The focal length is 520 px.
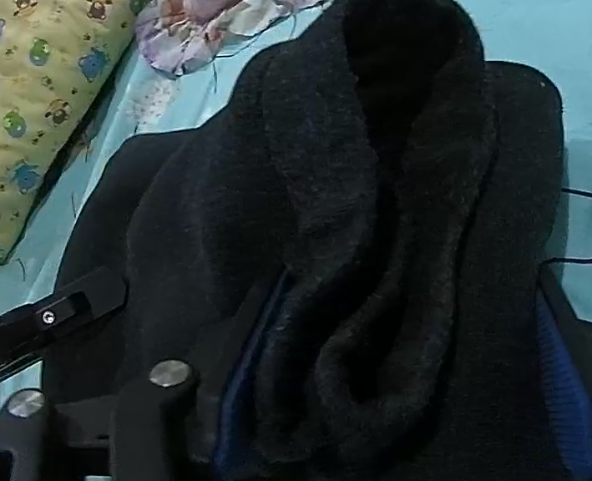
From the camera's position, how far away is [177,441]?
0.241 ft

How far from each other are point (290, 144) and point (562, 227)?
9.2cm

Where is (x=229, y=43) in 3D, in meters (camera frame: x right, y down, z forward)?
(-0.056, -0.150, 0.378)

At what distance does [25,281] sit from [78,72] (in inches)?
8.51

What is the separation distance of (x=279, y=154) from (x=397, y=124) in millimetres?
27

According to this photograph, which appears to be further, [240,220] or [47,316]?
[47,316]

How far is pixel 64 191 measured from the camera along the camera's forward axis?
0.503m

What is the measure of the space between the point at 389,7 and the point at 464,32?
19 millimetres

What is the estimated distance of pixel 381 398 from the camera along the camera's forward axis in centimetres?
9.8

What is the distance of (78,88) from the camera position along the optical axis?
1.586ft

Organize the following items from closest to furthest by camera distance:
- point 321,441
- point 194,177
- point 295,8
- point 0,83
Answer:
point 321,441 < point 194,177 < point 295,8 < point 0,83

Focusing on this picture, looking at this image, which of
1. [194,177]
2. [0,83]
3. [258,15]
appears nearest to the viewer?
[194,177]

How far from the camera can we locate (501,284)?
0.101m

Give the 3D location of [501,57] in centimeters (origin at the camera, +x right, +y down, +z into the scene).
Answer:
(8.1, -7.3, 18.5)

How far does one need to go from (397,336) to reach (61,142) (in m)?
0.502

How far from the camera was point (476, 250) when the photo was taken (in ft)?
0.342

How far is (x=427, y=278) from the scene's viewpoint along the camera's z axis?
102 millimetres

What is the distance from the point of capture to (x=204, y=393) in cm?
8.2

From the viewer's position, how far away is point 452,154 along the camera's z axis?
105 millimetres

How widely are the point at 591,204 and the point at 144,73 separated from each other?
41.4 centimetres

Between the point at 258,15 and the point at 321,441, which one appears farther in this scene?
the point at 258,15

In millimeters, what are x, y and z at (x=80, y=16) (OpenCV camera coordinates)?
(-228, -209, 452)

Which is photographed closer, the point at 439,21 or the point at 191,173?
the point at 439,21
